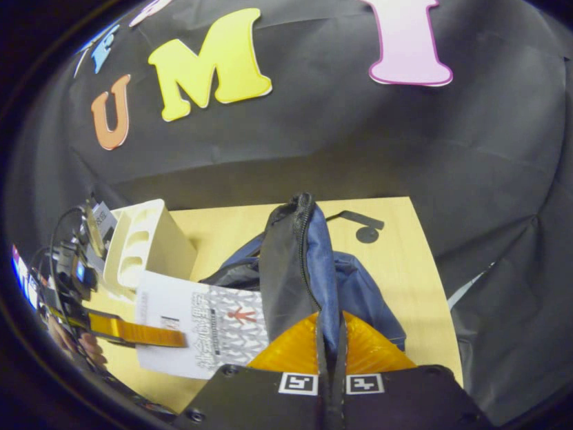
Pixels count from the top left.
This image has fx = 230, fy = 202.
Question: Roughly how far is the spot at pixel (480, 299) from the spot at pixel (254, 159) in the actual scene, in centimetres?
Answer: roughly 103.0 centimetres

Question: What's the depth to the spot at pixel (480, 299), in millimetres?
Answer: roughly 614 millimetres

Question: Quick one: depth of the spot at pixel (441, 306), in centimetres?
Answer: roughly 32.6 centimetres

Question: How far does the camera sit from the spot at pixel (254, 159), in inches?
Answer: roughly 22.8 inches

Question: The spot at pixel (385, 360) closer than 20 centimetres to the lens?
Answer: yes

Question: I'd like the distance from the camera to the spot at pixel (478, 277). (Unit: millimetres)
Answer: roughly 655 millimetres

